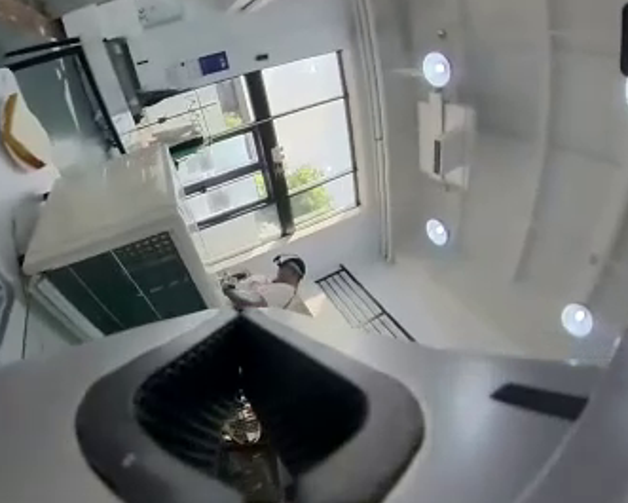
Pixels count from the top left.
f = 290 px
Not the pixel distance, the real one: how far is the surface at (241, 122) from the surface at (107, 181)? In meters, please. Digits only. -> 4.487
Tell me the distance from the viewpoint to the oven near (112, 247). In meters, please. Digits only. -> 0.341
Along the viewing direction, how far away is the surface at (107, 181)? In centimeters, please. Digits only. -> 41.6
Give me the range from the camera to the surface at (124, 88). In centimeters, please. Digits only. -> 274.1
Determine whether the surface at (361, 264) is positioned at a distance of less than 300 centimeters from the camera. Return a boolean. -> false
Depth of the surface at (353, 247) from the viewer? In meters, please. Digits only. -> 6.615
